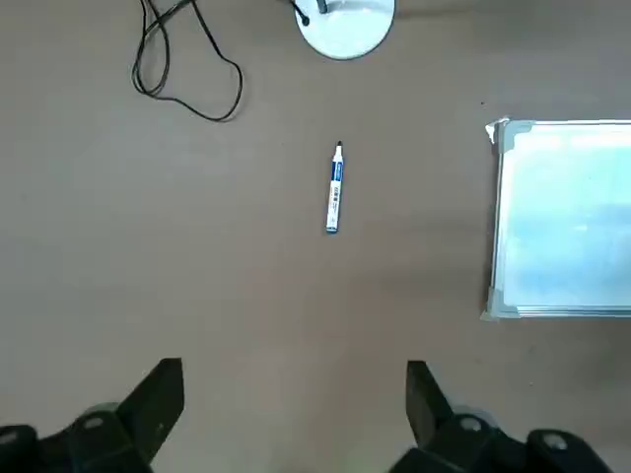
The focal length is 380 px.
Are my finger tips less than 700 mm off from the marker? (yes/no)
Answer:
Yes
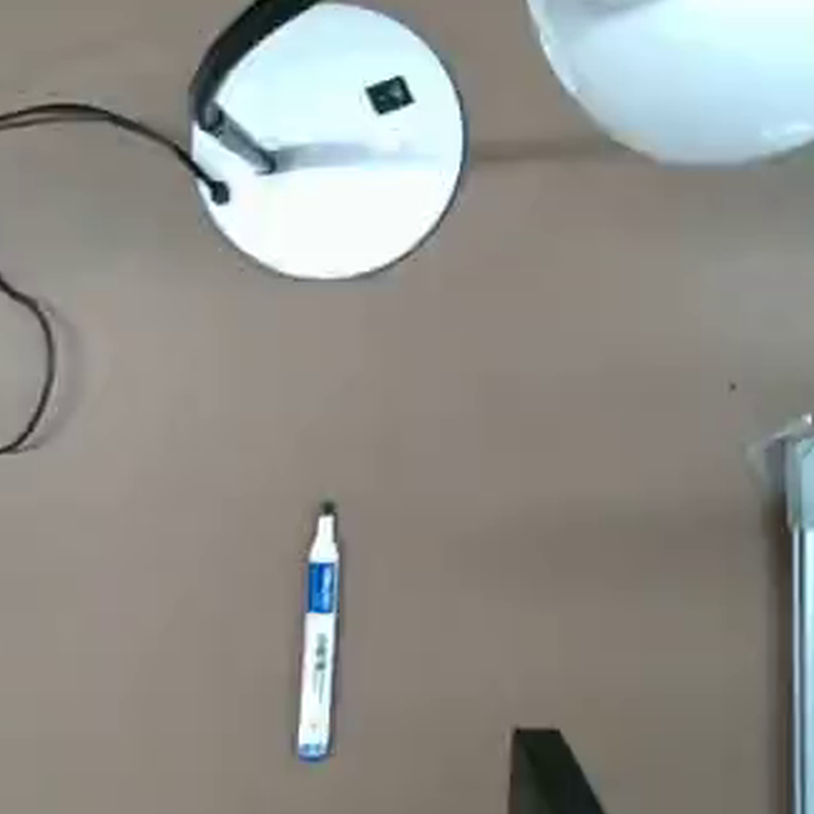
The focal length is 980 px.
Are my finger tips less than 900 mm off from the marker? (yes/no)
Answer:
Yes
